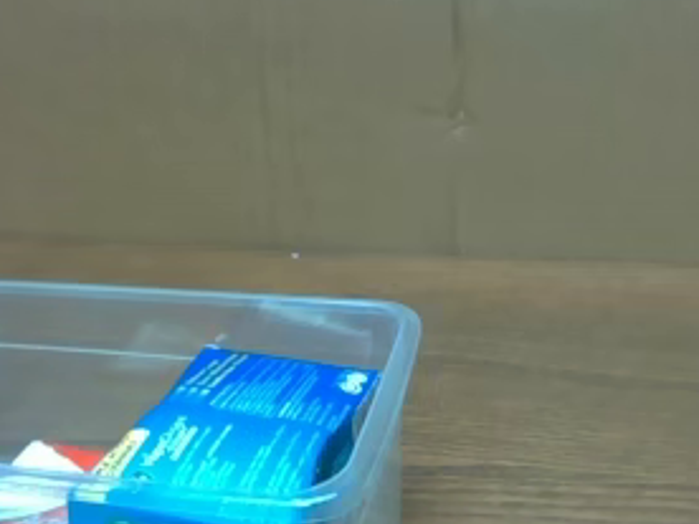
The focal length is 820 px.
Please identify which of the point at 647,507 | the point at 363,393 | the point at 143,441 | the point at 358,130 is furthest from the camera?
the point at 358,130

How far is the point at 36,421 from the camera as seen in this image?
0.435 meters

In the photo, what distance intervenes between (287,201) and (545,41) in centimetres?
23.2

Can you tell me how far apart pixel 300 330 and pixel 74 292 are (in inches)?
4.32

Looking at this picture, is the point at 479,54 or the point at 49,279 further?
the point at 49,279

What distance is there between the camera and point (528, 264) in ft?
2.021

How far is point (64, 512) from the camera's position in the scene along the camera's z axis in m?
0.281

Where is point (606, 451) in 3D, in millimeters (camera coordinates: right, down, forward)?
(130, 96, 405)

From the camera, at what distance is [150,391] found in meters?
0.404

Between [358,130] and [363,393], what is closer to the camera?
[363,393]

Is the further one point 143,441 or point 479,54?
point 479,54

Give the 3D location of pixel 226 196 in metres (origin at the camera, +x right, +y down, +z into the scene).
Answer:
(-0.098, -0.053, 0.673)

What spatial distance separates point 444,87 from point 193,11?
0.194 m

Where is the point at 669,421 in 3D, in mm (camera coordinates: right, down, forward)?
(170, 84, 423)

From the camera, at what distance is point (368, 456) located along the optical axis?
0.270 m

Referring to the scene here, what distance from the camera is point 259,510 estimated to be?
260 mm

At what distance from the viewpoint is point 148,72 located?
2.127 feet

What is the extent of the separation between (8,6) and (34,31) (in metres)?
0.026

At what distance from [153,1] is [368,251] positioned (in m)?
0.248

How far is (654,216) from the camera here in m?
0.592

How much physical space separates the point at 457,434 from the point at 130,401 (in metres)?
0.167

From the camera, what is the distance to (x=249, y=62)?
62.5 cm

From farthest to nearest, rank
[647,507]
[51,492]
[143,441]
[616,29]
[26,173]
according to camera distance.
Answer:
1. [26,173]
2. [616,29]
3. [647,507]
4. [143,441]
5. [51,492]
